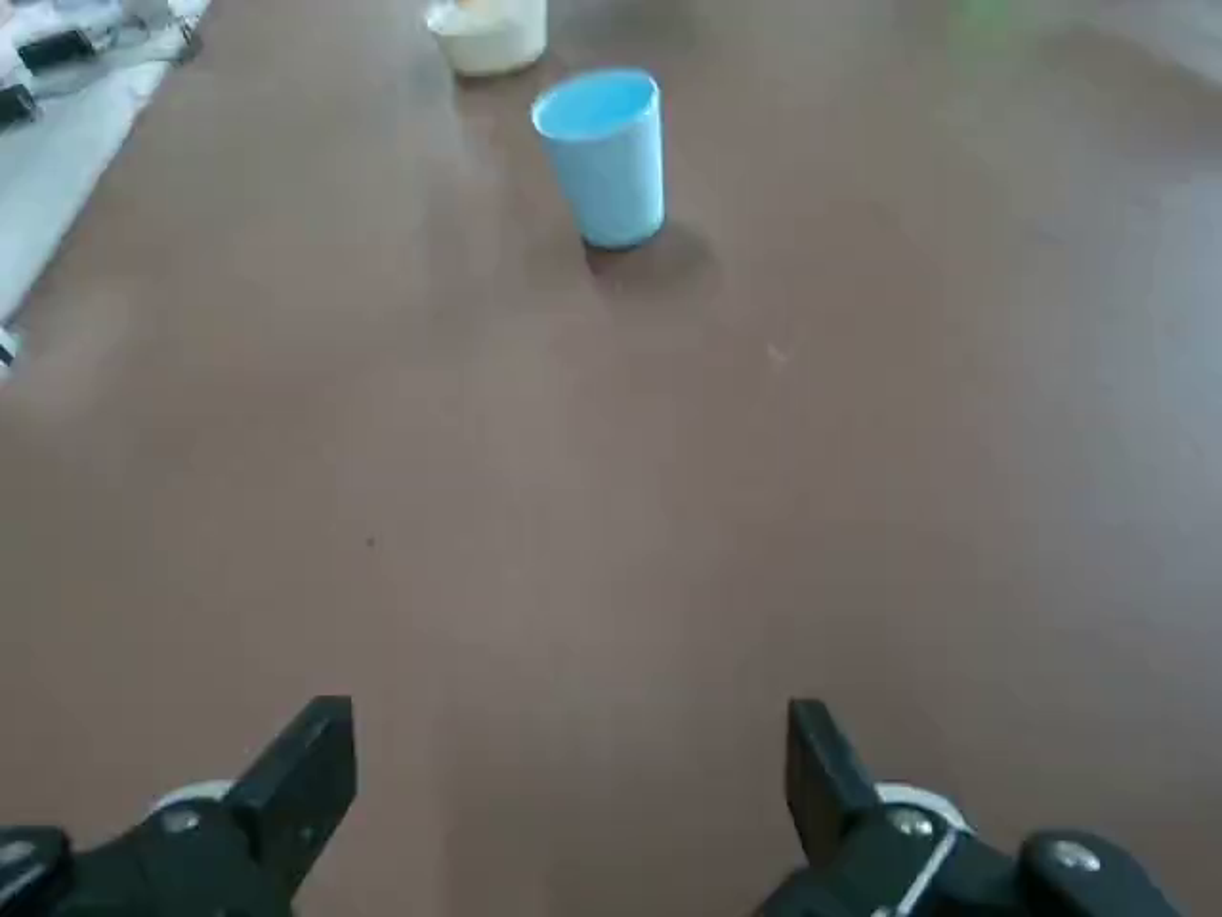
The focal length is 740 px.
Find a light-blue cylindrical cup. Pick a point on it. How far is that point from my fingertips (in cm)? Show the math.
Where the fingertips would meet: at (575, 709), depth ≈ 15.6 cm
Light-blue cylindrical cup: at (604, 180), depth ≈ 44.1 cm
Ahead = object depth - fingertip depth = 44.1 - 15.6 = 28.5 cm
Right of the fingertips ≈ 0.2 cm
Down from the fingertips ≈ -22.3 cm
Distance = √(ahead² + right² + down²) = √(28.5² + 0.2² + (-22.3)²) = 36.2 cm
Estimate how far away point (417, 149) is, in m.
0.630
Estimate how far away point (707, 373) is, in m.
0.391
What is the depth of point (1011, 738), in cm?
24.9
